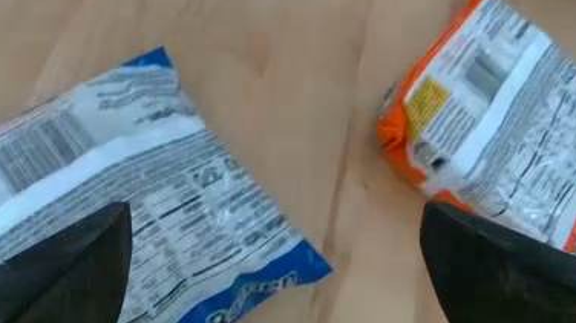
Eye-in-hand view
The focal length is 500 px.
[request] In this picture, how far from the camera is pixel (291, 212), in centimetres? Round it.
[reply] Depth: 22 cm.
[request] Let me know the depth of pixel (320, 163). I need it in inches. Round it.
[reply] That's 9 in.
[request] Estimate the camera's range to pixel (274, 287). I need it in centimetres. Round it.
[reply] About 17 cm.
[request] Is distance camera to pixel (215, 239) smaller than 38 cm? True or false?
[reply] True.
